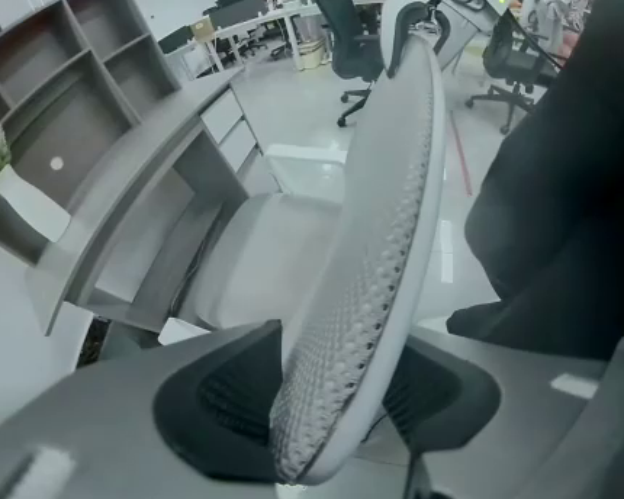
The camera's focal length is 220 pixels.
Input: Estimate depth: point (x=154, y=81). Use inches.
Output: 27.5
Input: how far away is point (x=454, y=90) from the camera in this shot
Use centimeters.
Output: 144.2
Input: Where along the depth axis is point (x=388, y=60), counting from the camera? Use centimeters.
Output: 18.4
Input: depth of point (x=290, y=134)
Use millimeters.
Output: 1544
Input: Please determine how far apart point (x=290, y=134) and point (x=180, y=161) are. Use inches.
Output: 38.0
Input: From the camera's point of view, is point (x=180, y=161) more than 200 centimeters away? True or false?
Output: false
